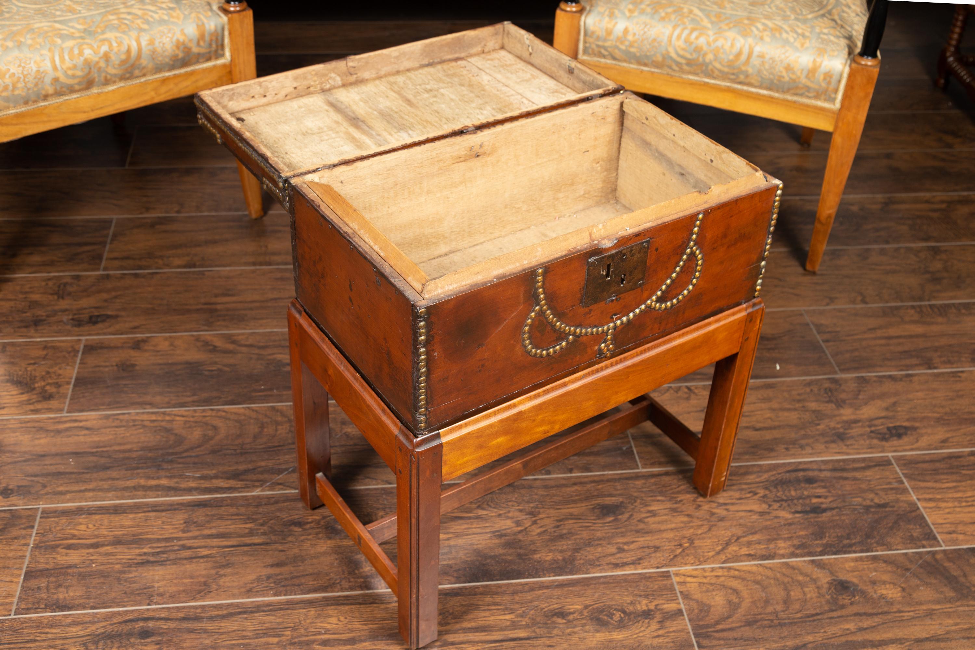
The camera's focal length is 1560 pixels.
Prompt: Which is farther from the spot the photo was taken from, the stand leg at 309,418 or the wooden chair leg at 842,150?
Options: the stand leg | the wooden chair leg
Response: the wooden chair leg

Prompt: Is the box side panel at 506,307 at less than 1 metre from the camera?
Options: No | Yes
Response: No

Prompt: Depth to the brass lock plate at 615,273, please.
Options: 0.85 metres | 1.67 metres
Response: 1.67 metres

Prompt: please estimate depth for point 640,541
Options: 0.95 metres | 1.97 metres
Response: 1.97 metres

